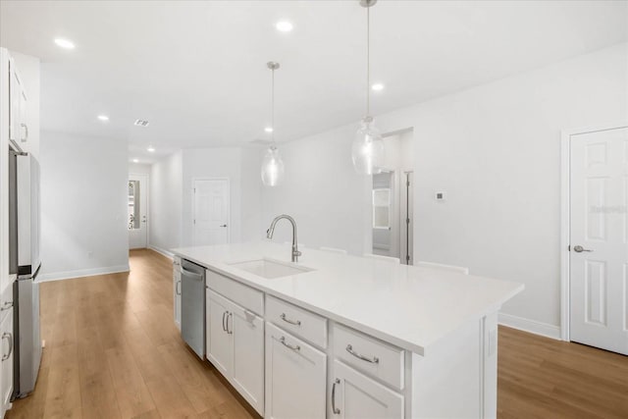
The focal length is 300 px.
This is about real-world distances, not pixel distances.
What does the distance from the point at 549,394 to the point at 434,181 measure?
249 cm

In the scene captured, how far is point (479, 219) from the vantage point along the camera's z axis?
3.52 meters

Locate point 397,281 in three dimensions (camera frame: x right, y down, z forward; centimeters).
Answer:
(50, 43, 183)

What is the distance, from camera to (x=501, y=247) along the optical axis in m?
3.33

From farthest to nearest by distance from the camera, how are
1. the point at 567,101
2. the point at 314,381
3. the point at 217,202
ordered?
1. the point at 217,202
2. the point at 567,101
3. the point at 314,381

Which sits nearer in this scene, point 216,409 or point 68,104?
point 216,409

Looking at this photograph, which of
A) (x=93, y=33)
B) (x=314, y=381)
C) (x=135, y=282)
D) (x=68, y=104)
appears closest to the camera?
(x=314, y=381)

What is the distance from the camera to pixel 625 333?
2629 mm

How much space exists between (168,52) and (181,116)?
2.05 m

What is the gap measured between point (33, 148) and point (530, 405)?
4178mm

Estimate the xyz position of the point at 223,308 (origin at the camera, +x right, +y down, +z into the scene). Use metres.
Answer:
(-0.65, 0.71, 2.17)

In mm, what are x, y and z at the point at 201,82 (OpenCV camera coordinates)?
(-1272, -1434, 3443)

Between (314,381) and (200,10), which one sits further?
(200,10)

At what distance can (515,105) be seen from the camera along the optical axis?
10.6 feet

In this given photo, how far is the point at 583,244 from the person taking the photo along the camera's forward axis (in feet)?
9.36

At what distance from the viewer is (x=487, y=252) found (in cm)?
345

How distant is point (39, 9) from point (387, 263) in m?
3.11

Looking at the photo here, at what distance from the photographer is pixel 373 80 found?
3371 millimetres

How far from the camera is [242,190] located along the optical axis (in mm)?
7004

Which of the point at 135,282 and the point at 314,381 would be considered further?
the point at 135,282

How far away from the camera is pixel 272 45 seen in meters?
2.65

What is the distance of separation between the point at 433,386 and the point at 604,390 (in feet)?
6.50

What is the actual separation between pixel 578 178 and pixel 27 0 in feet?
15.2
